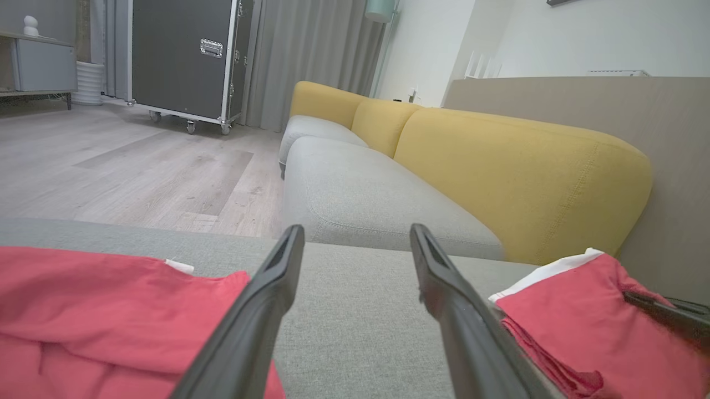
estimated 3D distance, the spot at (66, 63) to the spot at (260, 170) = 1.65 m
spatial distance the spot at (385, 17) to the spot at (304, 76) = 1.09 m
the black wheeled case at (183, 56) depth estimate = 1.98 m
